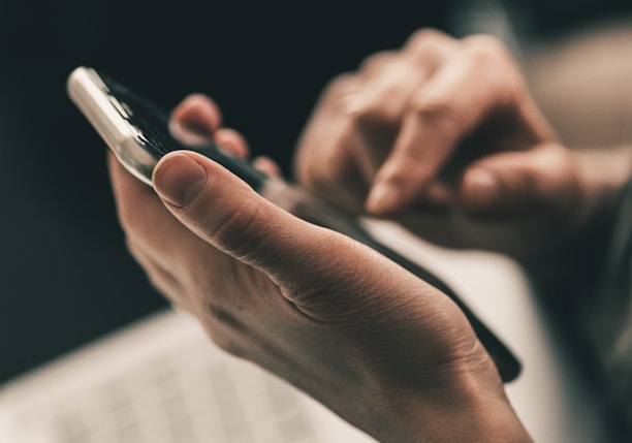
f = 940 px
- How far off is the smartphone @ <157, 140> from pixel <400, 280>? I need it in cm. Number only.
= 6.5
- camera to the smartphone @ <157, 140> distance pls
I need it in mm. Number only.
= 220
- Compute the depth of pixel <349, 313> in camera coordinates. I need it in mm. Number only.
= 208
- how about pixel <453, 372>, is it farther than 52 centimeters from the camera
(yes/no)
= no
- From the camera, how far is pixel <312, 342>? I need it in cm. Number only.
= 21.7
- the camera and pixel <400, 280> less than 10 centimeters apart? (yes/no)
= no
